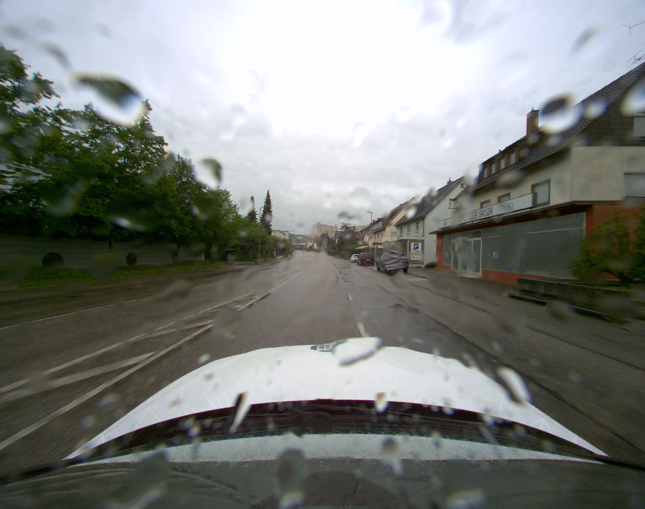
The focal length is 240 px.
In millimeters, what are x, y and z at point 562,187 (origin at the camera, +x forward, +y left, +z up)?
(11504, -11241, 3094)

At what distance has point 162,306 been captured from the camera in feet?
23.4

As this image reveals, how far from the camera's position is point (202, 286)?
38.8ft

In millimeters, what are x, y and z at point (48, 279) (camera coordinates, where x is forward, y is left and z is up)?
(10529, 12152, -1163)

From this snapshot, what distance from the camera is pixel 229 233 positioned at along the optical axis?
28340 mm

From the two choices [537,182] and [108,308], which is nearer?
[108,308]

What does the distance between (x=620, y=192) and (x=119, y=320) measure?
1953 centimetres

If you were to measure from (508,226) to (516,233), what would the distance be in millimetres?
617

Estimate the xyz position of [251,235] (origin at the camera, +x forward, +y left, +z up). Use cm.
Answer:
(3527, 1108, 250)

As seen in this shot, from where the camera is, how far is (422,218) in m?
29.2

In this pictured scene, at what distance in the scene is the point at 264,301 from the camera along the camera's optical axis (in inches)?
319

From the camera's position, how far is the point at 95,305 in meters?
7.34

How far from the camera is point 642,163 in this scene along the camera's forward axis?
1099cm

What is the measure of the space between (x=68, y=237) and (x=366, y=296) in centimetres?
1729

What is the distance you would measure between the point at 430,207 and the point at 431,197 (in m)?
4.54

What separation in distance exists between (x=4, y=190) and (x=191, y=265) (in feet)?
43.7

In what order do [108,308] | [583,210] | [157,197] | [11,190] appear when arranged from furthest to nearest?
1. [157,197]
2. [11,190]
3. [583,210]
4. [108,308]

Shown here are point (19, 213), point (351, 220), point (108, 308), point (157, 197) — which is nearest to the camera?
point (108, 308)

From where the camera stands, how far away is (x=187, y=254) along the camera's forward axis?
25216 mm

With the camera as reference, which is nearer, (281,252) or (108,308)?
(108,308)

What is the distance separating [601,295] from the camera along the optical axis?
5.62 m

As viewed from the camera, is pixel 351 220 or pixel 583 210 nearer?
pixel 583 210

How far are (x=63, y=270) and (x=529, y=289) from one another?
65.4ft
